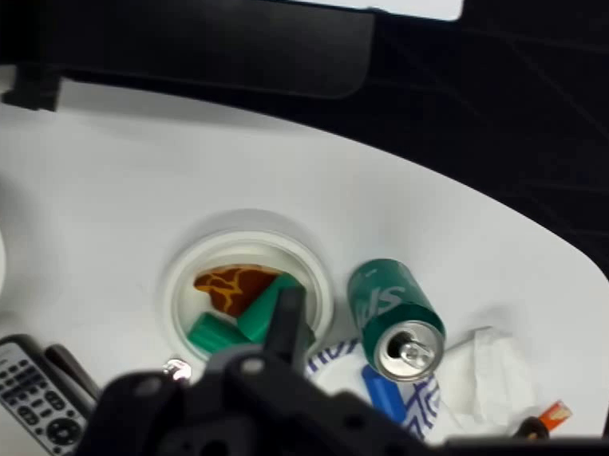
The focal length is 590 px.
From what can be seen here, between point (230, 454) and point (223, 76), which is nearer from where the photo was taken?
point (230, 454)

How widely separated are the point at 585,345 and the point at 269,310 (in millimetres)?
346

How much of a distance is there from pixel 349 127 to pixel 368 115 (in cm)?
5.1

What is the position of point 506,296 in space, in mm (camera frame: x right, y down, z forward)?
(202, 68, 570)

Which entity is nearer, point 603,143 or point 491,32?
point 491,32

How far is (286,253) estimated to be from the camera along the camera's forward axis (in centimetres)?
53.1

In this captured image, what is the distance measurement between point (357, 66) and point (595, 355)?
1.453 ft

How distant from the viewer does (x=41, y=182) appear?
49.9cm

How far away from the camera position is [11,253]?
517 mm

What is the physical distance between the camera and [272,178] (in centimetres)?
51.3

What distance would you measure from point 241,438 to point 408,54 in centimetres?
129.5

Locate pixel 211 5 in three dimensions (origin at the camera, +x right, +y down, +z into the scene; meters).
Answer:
(-0.051, -0.124, 0.335)

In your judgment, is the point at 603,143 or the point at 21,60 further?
the point at 603,143

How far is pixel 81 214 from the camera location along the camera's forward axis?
51.0 cm

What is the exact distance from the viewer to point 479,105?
1362mm

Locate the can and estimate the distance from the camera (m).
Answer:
[389,306], 0.446 m

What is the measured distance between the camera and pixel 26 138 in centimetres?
48.7

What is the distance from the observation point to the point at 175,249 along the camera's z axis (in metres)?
0.526
